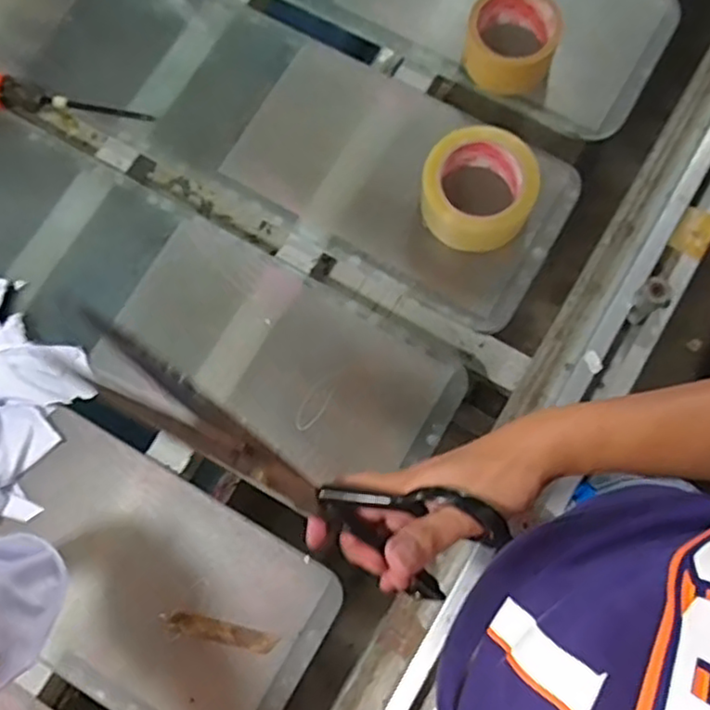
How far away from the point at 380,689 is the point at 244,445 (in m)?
0.32

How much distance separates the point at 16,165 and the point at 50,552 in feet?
1.36

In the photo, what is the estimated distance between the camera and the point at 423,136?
0.69 metres

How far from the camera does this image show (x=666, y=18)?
683mm

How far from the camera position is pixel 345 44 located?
732 mm

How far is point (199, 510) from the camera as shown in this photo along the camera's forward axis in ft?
2.08

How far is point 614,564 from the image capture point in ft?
1.19

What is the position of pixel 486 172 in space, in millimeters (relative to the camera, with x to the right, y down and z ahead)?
(130, -180, 680)

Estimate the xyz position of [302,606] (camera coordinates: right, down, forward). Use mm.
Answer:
(-47, 224, 610)

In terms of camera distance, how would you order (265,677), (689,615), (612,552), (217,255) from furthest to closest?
(217,255) → (265,677) → (612,552) → (689,615)

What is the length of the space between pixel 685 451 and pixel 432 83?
0.47 meters

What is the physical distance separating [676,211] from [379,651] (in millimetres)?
480

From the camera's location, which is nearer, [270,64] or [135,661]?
[135,661]

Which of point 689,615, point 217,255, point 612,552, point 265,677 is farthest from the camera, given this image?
point 217,255

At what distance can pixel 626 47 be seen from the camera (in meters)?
0.70

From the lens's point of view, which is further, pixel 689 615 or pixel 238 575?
pixel 238 575

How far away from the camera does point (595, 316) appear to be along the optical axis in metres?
0.64

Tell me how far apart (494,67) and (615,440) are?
0.44 metres

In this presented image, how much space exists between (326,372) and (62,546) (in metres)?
0.29

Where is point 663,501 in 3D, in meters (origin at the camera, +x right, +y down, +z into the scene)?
(0.189, 0.090, 0.419)

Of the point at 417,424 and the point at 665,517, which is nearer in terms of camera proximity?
the point at 665,517

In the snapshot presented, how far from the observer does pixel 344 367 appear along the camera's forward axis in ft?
2.15

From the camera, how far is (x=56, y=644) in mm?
612
